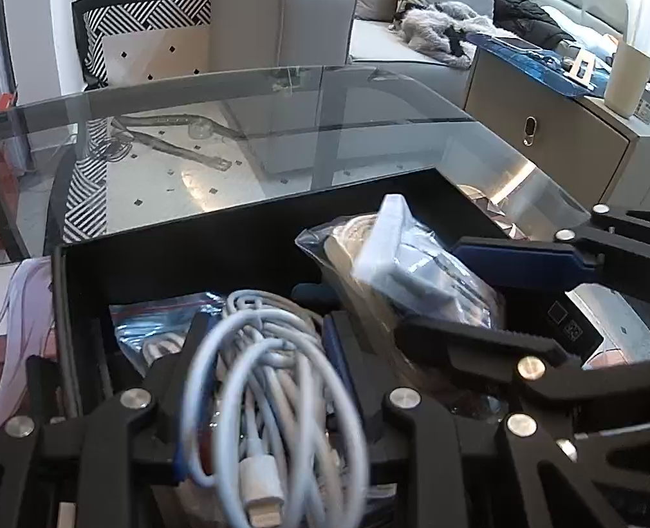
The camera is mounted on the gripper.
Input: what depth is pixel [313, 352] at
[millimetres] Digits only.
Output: 104
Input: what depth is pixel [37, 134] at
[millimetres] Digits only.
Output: 301
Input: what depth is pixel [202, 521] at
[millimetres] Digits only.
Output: 111
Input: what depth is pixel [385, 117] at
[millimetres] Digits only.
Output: 454
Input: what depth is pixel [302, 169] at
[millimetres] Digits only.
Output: 339
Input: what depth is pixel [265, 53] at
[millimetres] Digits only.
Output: 846
